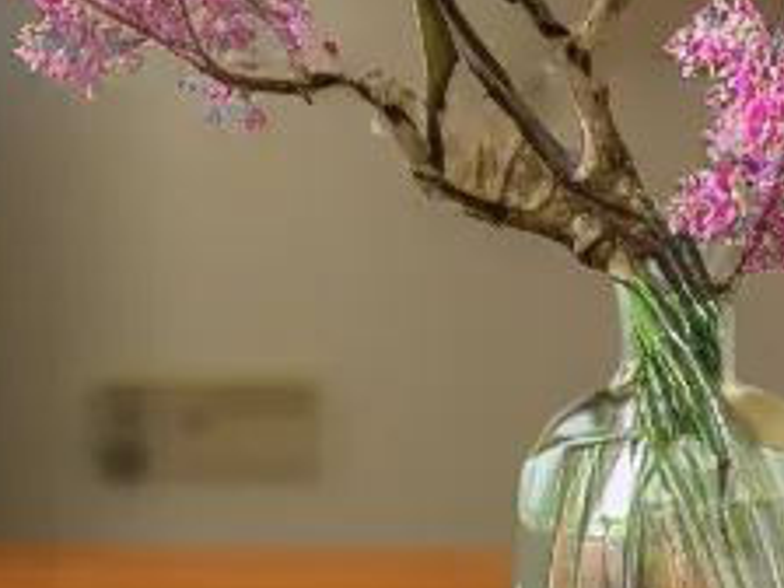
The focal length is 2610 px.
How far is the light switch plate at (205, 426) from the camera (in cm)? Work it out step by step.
Edges: (90, 431), (321, 431)
True size ≈ 14.0 cm
Size in pixels = 321 - 90 = 231 px
Distance from the camera = focal length * true size / size in pixels = 2610 * 14.0 / 231 = 158.2 cm
